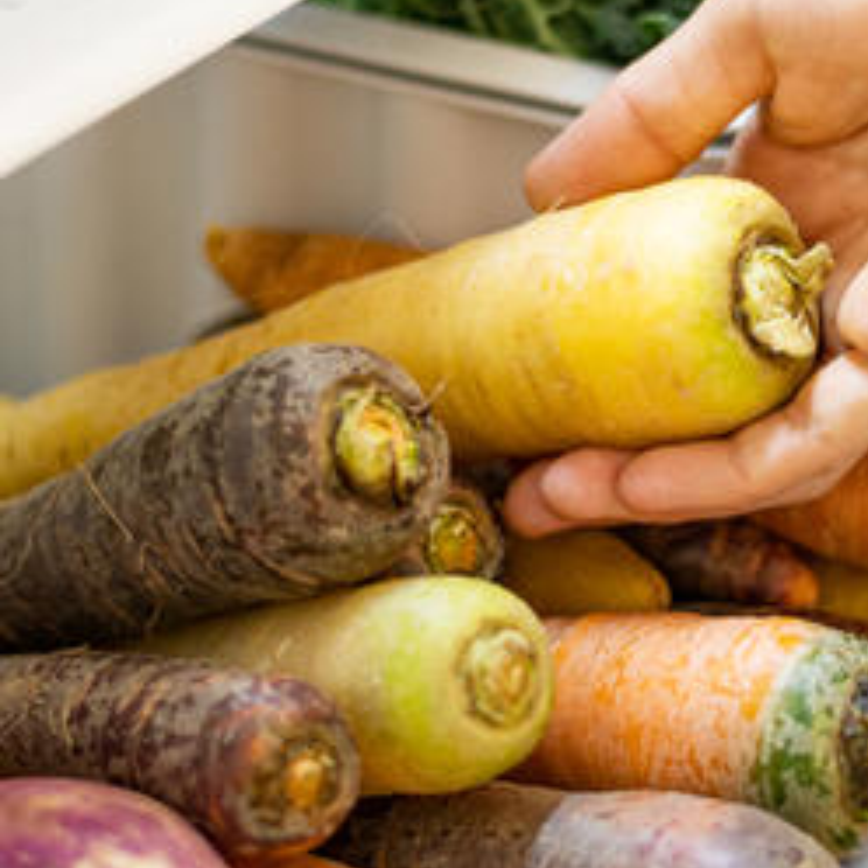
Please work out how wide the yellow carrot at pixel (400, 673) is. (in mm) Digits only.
50
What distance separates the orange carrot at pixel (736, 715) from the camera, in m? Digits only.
1.067
